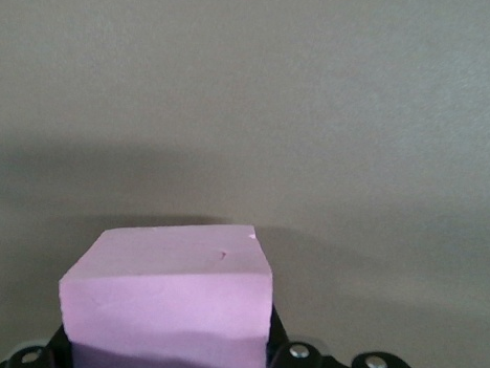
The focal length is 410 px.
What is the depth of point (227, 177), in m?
0.206
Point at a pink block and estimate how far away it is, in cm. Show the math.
Location: (166, 304)
Endpoints: (63, 318), (269, 318)
Apparent size = 269 - 63 = 206 px
Physical size ≈ 6.6 cm
Distance from the camera = focal length × physical size / apparent size = 410 × 6.6 / 206 = 13.1 cm
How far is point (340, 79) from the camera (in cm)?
19.5
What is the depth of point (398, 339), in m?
0.201
